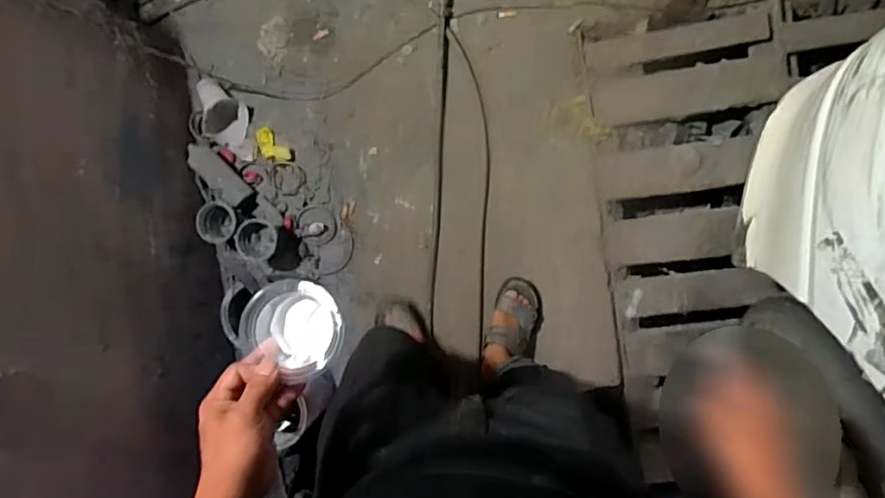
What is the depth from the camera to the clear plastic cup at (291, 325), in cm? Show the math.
Edge pixels: (253, 296), (333, 357)
Real span across the line of sight ~ 10.0 cm
Span in pixels = sqrt((333 - 253)**2 + (357 - 296)**2) = 101 px
Focal length ~ 540 px
Depth = focal length * real span / span in pixels = 540 * 10.0 / 101 = 53.5 cm
